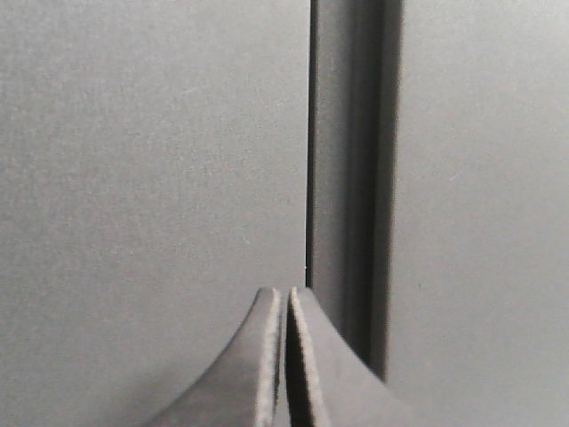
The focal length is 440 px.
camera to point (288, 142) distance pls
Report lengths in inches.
Around 7.6 in.
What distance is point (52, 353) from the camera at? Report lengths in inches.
Around 6.2 in.
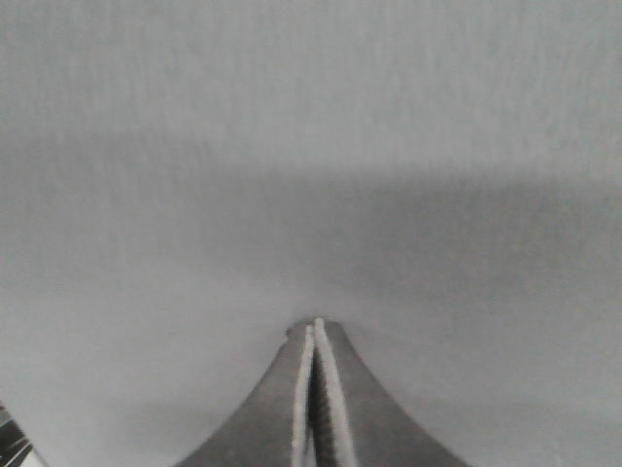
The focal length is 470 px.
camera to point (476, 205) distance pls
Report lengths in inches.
Around 4.1 in.
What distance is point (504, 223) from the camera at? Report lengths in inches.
Around 4.1 in.
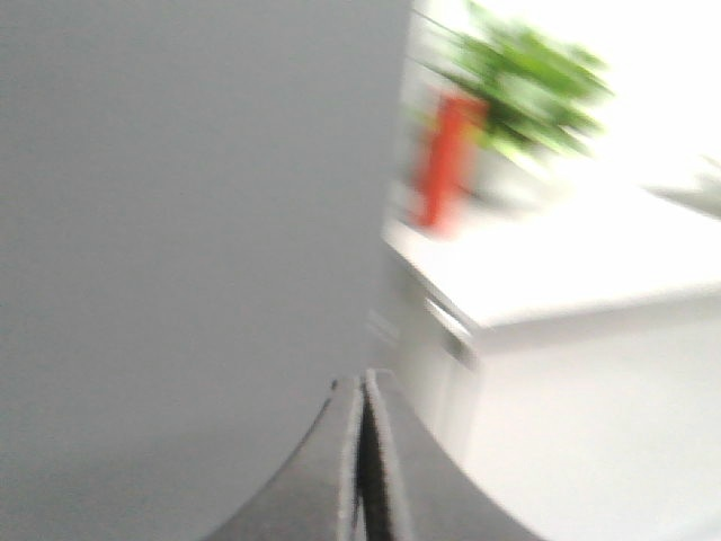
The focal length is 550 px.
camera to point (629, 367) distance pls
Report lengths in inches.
Around 40.4 in.
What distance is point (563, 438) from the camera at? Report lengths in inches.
Around 39.9 in.
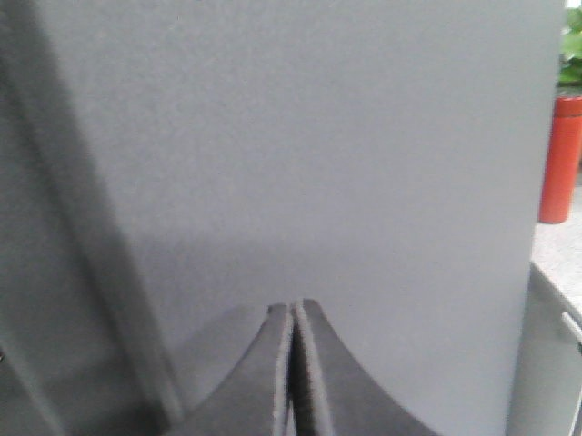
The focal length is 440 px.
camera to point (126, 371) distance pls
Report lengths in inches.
Around 5.2 in.
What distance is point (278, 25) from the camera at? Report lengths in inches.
Around 5.1 in.
